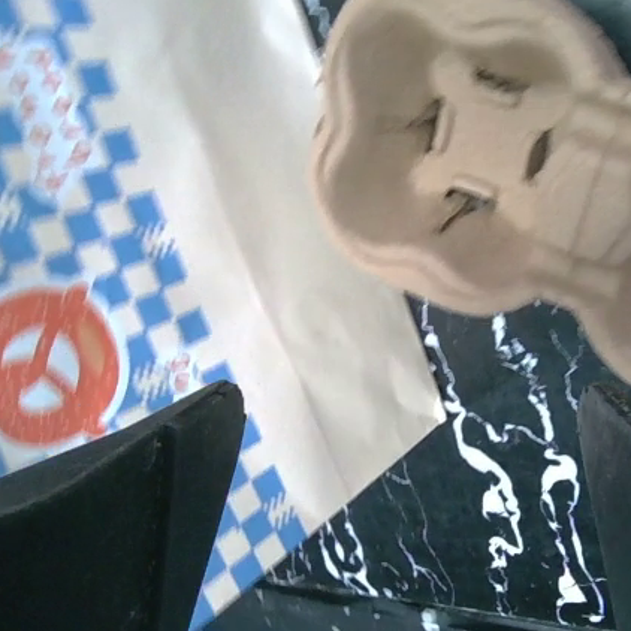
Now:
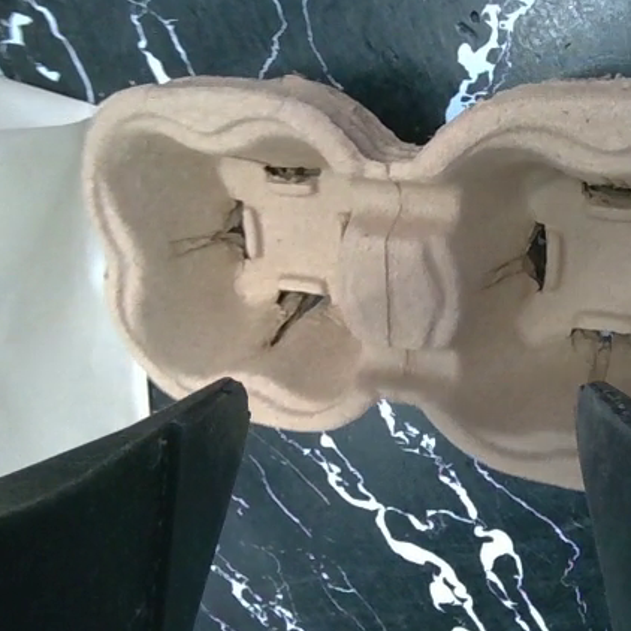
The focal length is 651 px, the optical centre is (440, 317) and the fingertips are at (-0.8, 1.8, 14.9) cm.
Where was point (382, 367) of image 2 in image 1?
[547, 271]
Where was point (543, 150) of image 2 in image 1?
out of view
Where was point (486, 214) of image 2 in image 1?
out of view
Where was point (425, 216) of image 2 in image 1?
out of view
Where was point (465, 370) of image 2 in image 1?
[621, 292]
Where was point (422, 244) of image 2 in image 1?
out of view
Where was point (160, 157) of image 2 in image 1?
[395, 38]
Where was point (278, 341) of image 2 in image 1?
[446, 230]
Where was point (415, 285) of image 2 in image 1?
[614, 203]
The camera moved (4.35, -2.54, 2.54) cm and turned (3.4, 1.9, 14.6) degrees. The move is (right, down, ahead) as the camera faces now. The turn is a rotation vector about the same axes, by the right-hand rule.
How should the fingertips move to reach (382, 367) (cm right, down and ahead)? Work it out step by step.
Match in image 1: (547, 271)
Lens distortion: small
With the camera's turn undone = (547, 271) rotated by (-3.4, -1.9, -14.6) degrees = (515, 287)
Disparity in x = 515 - 382 = 133 px
Pixels from centre = 515 - 440 = 75 px
Depth = (focal length * move right - pixels from centre * move ahead) / disparity = (651 * 4.35 - 75 * 2.54) / 133 = (2831.85 - 190.5) / 133 = 2641.35 / 133 = 19.9 cm
Right of the camera = (x - centre x) * depth / focal length = (382 - 440) * 19.9 / 651 = -1.8 cm
Down from the camera = (y - centre y) * depth / focal length = (367 - 317) * 19.9 / 651 = 1.5 cm
From the fingertips = (right, down, depth) - fingertips = (-1.8, 1.5, 19.9) - (-0.8, 1.8, 14.9) = (-1.0, -0.3, 5.0) cm
Would closing now pinch that exact spot? no
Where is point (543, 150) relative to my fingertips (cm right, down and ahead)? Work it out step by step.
Match in image 1: out of view, so can't triangulate
Depth ≈ 15.0 cm
Right of the camera = (x - centre x) * depth / focal length = (543 - 440) * 15.0 / 651 = 2.4 cm
Down from the camera = (y - centre y) * depth / focal length = (150 - 317) * 15.0 / 651 = -3.8 cm
From the fingertips = (right, down, depth) - fingertips = (2.4, -3.8, 15.0) - (-0.8, 1.8, 14.9) = (3.2, -5.6, 0.1) cm
Would closing now pinch that exact spot? no
